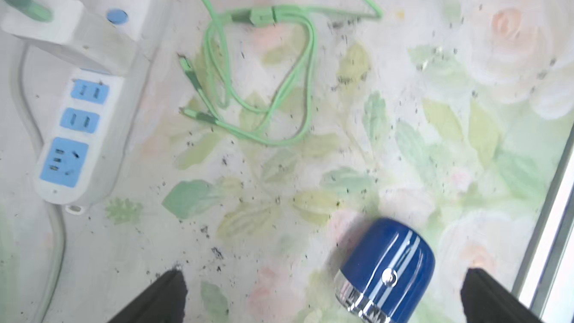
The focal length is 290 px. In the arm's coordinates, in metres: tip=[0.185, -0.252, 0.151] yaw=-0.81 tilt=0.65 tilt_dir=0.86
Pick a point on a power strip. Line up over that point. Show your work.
Power strip: at (83, 151)
Going straight down, the gripper lands at: (341, 223)
Error right in the image ~ -0.213 m
Error up in the image ~ 0.056 m
Image right, in the arm's axes = (cos(yaw), sin(yaw)) = (cos(-0.81), sin(-0.81)) = (0.689, -0.724)
Image up, in the arm's axes = (-sin(yaw), cos(yaw)) = (0.724, 0.689)
Move = error right * image right + error up * image up = -0.213 * (0.689, -0.724) + 0.056 * (0.724, 0.689) = (-0.106, 0.193) m
Goal = tip + move = (0.185, -0.252) + (-0.106, 0.193) = (0.079, -0.059) m
Length of the move = sqrt((-0.106)**2 + 0.193**2) = 0.220 m
Lined up already (within 0.02 m)? 0.220 >= 0.02, so no
